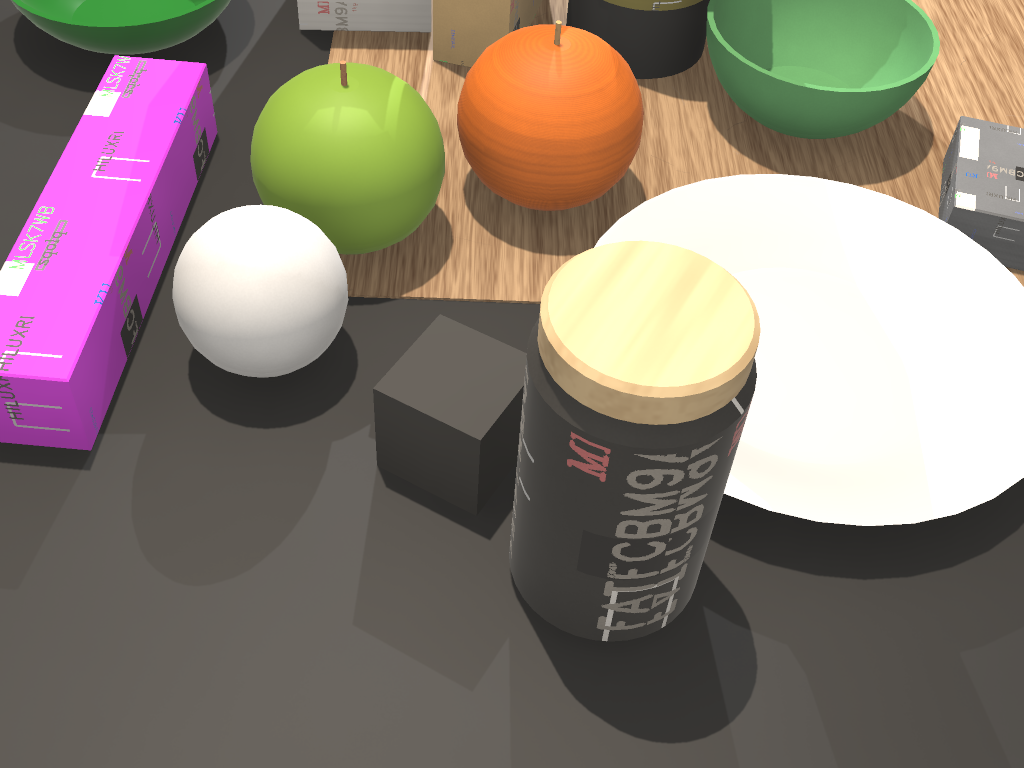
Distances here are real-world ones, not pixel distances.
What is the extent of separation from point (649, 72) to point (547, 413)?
1.129ft

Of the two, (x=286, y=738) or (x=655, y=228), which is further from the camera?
(x=655, y=228)

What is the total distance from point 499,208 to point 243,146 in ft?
0.426

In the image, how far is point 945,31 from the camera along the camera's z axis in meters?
0.680

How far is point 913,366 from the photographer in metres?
0.497

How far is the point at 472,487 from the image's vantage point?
0.431 meters

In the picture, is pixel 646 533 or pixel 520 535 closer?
pixel 646 533

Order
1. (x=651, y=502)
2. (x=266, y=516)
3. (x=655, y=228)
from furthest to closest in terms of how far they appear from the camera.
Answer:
(x=655, y=228) > (x=266, y=516) > (x=651, y=502)

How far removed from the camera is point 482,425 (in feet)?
1.357

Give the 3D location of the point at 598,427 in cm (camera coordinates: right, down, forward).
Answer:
(2.4, 1.2, 32.8)

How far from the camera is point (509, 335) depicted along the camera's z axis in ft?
1.655

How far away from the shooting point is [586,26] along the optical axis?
24.61 inches

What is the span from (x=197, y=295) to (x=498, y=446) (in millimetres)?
123

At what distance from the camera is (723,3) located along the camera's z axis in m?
0.609

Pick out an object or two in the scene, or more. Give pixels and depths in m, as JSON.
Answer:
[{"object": "plate", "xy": [859, 347], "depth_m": 0.503}, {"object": "cube", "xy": [451, 413], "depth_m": 0.416}]

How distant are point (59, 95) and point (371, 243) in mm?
211

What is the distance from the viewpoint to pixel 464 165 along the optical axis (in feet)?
1.892

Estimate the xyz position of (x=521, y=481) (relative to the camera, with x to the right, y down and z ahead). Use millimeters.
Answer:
(3, 31, 378)
